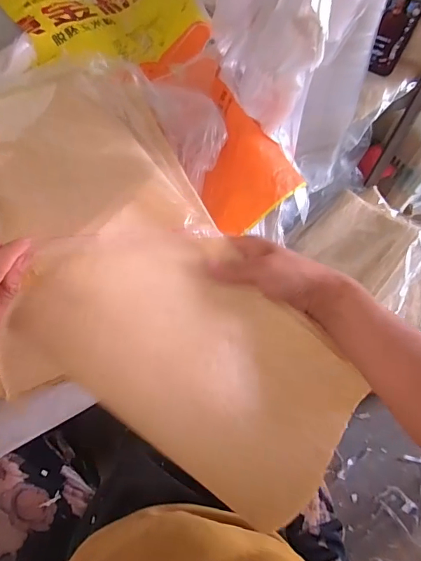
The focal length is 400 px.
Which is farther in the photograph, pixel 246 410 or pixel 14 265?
pixel 246 410

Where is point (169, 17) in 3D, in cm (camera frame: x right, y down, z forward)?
(-7.3, -46.0, 67.5)

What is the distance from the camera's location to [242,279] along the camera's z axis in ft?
1.220

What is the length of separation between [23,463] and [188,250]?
37.9cm

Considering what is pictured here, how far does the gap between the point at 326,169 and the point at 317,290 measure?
1.421ft

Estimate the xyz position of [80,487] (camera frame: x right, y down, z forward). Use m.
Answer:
(-0.177, 0.280, 0.547)

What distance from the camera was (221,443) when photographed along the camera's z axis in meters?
0.338

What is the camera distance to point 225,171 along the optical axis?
53.2 centimetres

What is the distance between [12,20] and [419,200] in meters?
1.245

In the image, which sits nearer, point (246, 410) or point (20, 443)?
point (246, 410)

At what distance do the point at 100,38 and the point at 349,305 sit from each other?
2.019 ft

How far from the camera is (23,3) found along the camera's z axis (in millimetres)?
673

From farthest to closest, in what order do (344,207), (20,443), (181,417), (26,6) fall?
(344,207) → (26,6) → (20,443) → (181,417)

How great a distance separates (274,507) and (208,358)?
125 millimetres

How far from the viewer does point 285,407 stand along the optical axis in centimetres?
34.9

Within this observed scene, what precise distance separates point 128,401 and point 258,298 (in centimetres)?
14.5

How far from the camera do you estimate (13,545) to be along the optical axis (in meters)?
0.465

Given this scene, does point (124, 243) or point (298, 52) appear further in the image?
point (298, 52)

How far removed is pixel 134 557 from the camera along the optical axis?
35.2 centimetres

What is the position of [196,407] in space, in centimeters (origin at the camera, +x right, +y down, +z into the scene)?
(-1.3, 10.6, 34.3)

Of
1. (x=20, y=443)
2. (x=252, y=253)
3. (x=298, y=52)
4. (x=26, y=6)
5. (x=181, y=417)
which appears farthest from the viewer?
(x=26, y=6)

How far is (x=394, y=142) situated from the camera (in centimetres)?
87.2

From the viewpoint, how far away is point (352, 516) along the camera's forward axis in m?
0.901
